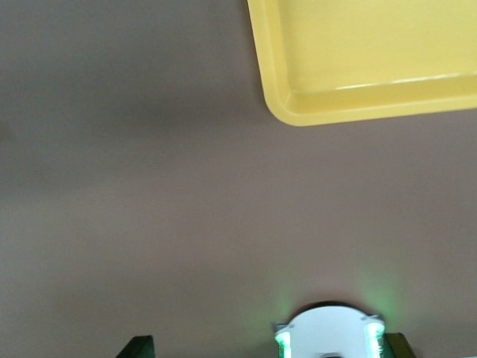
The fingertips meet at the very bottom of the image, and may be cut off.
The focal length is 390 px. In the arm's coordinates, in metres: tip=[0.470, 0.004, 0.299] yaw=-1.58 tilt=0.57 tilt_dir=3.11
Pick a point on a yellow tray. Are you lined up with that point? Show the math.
Yellow tray: pixel (364, 37)
Going straight down, the gripper lands at: (284, 78)
Offset right in the image ≈ 0.078 m
Offset up in the image ≈ 0.035 m
Image right, in the arm's axes = (cos(yaw), sin(yaw)) = (cos(-1.58), sin(-1.58)) = (-0.009, -1.000)
Image up, in the arm's axes = (-sin(yaw), cos(yaw)) = (1.000, -0.009)
Move = offset right × image right + offset up × image up = 0.078 × (-0.009, -1.000) + 0.035 × (1.000, -0.009) = (0.034, -0.078) m
Goal = tip + move = (0.470, 0.004) + (0.034, -0.078) = (0.504, -0.074) m
Length of the move = √(0.034² + (-0.078)²) = 0.085 m
Lined up (within 0.02 m)? 0.085 ≥ 0.02, so no
